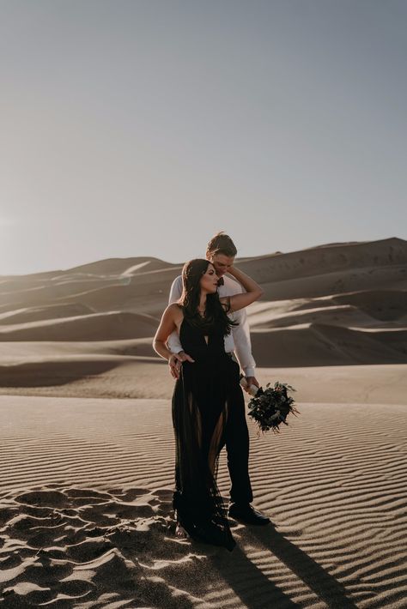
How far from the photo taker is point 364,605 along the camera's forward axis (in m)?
3.43

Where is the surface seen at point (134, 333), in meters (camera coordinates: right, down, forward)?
(-3.79, 1.58, 32.16)

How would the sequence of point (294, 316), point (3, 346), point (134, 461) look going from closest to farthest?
point (134, 461), point (3, 346), point (294, 316)

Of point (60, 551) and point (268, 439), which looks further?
point (268, 439)

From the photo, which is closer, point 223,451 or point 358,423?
point 223,451

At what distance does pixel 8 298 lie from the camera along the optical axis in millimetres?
61688

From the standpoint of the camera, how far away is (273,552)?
413cm

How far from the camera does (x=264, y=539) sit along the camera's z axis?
436 cm

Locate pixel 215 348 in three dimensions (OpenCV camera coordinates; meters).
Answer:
(0.09, 0.33, 4.44)

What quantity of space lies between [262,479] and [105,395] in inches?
418

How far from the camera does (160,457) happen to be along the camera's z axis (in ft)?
23.0

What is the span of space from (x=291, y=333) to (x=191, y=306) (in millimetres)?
23213

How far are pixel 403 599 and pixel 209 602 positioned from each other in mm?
1166

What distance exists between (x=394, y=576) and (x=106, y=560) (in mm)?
1885

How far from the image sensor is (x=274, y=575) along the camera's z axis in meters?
3.79

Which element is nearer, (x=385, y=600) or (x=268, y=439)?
(x=385, y=600)

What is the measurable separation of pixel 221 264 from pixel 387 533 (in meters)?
2.46

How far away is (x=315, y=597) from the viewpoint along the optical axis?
139 inches

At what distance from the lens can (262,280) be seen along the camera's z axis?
206 feet

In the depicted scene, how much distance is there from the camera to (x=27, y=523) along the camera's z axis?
457cm

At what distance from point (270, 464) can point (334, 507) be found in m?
1.63

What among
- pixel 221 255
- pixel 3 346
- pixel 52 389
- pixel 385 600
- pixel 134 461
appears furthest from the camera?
pixel 3 346

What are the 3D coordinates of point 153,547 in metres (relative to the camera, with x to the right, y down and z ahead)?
(-0.36, 1.73, 4.16)
